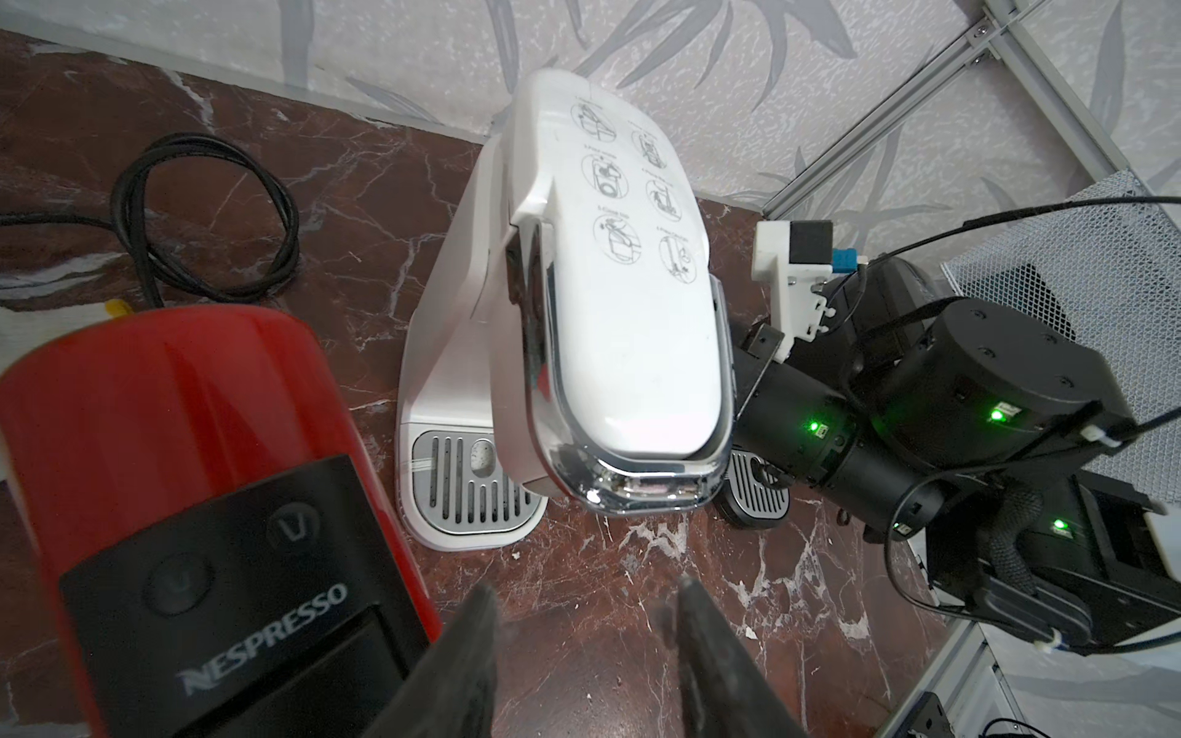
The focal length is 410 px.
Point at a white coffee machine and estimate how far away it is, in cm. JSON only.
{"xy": [568, 385], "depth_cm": 14.1}
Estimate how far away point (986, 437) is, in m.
0.185
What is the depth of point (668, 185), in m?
0.197
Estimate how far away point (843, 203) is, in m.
0.774
